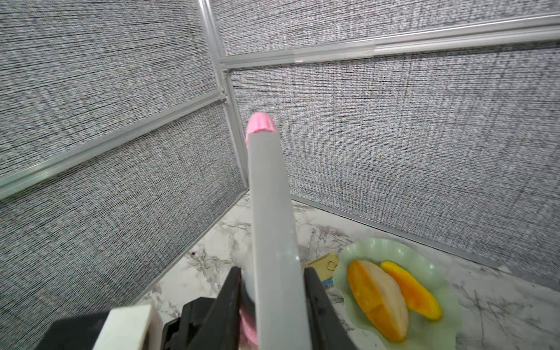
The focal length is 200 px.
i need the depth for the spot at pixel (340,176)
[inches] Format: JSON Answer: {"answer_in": 25}
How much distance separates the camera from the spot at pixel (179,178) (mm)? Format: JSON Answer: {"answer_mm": 649}
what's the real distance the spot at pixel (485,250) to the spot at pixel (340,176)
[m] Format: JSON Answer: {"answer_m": 0.37}
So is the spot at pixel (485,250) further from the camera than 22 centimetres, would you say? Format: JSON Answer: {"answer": true}
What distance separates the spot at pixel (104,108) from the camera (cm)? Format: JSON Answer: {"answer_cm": 46}
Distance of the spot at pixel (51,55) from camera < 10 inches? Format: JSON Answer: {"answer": false}
